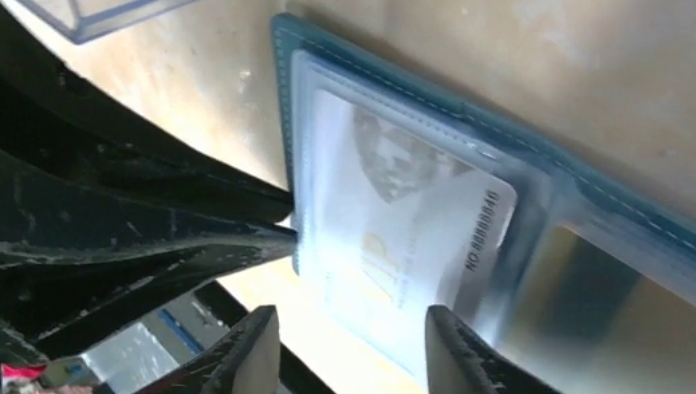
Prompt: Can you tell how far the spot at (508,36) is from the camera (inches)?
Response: I'd say 4.4 in.

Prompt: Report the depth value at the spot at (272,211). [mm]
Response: Close to 183 mm.

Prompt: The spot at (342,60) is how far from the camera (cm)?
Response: Approximately 14.1 cm.

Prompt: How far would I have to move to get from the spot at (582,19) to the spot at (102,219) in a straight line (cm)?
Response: Somewhere around 10.3 cm.

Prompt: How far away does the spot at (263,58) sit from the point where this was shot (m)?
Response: Somewhere near 0.172 m.

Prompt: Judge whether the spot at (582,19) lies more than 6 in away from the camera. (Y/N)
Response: N

